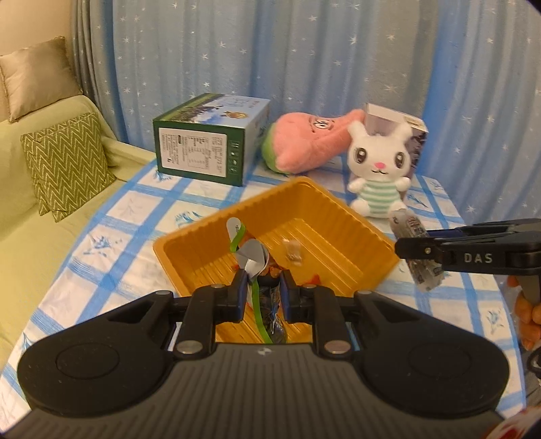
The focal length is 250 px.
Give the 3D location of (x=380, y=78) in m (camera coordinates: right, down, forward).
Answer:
(0.302, -0.349, 0.535)

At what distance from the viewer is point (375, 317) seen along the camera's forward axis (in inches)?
2.86

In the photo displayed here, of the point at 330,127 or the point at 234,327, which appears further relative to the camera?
the point at 330,127

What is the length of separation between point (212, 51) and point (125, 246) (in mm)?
682

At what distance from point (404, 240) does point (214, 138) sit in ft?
1.262

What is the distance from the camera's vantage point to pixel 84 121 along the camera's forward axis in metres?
0.877

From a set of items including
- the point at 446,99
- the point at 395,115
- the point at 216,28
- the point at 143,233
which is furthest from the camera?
the point at 216,28

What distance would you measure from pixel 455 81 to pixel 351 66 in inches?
12.67

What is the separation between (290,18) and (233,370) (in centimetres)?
79.7

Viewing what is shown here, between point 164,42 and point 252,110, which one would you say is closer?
point 252,110

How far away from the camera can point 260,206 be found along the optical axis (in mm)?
381

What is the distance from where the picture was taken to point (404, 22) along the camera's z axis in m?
0.410

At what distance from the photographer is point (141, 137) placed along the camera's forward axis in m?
1.127

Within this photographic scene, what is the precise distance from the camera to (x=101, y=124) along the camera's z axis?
1.043 m

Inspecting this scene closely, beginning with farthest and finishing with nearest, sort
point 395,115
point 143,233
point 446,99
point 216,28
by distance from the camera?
point 216,28
point 446,99
point 395,115
point 143,233

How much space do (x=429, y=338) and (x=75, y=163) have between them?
120.9 cm

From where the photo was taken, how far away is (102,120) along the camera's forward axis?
1050mm

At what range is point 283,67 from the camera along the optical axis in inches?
26.86

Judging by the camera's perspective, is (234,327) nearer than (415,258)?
No

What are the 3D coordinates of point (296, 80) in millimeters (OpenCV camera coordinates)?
(98, -399, 680)

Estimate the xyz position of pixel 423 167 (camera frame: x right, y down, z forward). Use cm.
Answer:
(49.9, -14.4, 66.5)

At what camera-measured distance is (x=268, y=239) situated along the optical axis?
0.404m

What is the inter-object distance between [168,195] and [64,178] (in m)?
0.754
